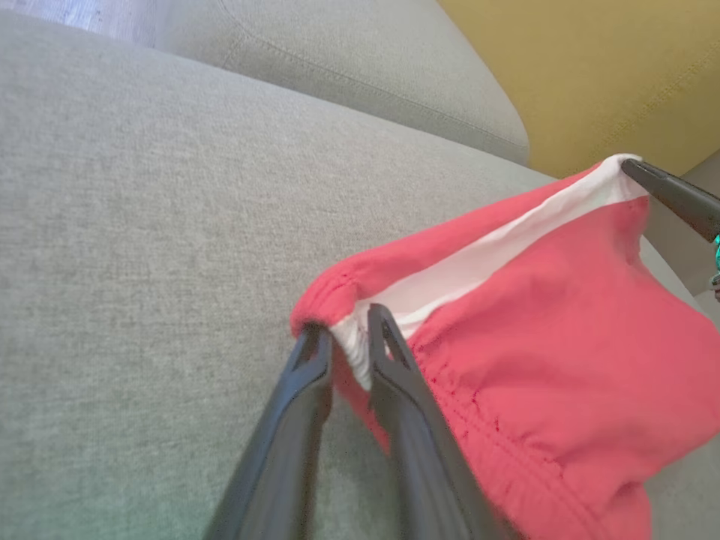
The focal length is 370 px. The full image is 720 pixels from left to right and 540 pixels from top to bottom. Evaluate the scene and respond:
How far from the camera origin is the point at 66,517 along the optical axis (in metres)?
0.077

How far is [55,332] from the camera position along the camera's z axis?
0.096 meters

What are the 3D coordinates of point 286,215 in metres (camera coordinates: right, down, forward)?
(-0.033, -0.025, 0.166)

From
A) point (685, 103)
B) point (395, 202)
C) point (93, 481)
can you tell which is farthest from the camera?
point (685, 103)

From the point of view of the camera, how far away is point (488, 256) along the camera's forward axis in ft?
0.572

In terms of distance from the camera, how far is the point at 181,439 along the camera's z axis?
0.097m

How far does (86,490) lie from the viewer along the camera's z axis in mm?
81

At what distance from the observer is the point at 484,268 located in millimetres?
173

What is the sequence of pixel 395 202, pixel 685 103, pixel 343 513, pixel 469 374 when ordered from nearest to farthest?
pixel 343 513
pixel 469 374
pixel 395 202
pixel 685 103

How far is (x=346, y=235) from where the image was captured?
178 millimetres

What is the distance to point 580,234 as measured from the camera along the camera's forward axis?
0.798 feet

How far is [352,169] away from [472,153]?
186mm

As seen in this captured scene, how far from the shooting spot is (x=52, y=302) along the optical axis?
10.0 centimetres

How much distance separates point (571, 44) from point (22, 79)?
0.792 m

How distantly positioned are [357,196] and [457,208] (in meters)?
0.084

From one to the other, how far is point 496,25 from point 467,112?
0.411 metres

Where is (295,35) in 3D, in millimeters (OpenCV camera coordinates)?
(-69, -249, 393)

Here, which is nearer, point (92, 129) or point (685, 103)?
point (92, 129)

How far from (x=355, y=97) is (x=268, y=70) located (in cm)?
10.5

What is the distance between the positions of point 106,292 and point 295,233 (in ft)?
0.251

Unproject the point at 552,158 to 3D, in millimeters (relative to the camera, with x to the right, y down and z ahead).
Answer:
(349, -202, 678)

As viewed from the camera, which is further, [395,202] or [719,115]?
[719,115]

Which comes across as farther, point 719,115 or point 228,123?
point 719,115
